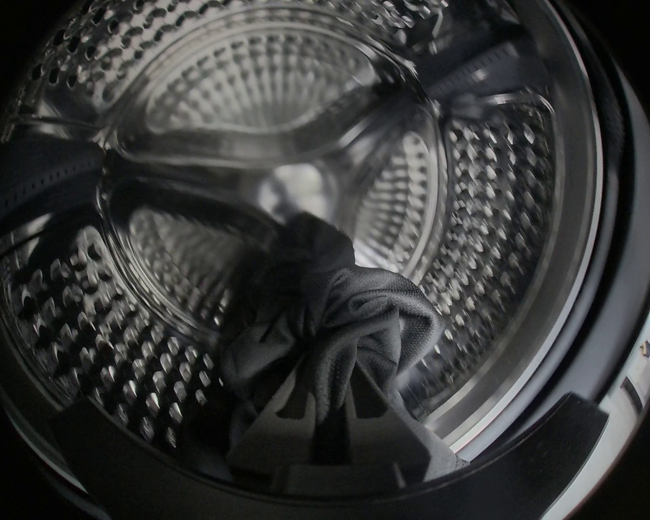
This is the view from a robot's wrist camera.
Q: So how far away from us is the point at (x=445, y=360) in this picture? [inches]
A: 7.7 in.
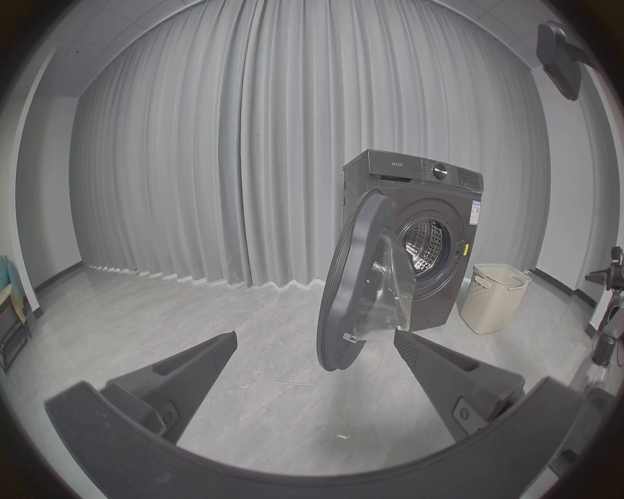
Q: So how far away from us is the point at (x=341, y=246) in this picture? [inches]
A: 9.8 in.
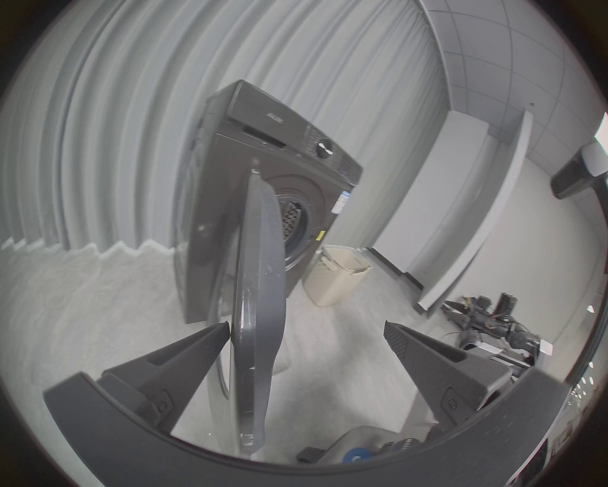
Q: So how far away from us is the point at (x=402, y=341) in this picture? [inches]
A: 2.9 in.
